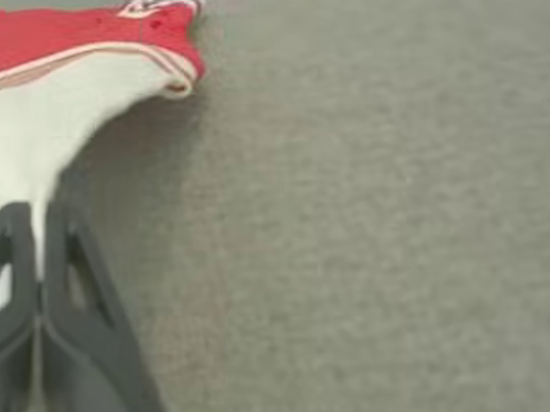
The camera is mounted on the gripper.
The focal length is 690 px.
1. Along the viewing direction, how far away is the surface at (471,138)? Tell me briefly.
The distance between the lens and the surface at (471,138) is 19.7cm.
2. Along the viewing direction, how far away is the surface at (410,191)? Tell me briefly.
The distance between the lens and the surface at (410,191) is 18.7cm.
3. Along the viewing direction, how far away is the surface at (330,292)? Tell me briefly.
The distance between the lens and the surface at (330,292) is 16.7cm.
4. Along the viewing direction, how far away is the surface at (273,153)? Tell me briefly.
The distance between the lens and the surface at (273,153) is 20.2cm.
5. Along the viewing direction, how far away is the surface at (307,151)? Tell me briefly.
The distance between the lens and the surface at (307,151) is 20.1cm.
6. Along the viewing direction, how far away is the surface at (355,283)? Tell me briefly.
The distance between the lens and the surface at (355,283) is 16.8cm.
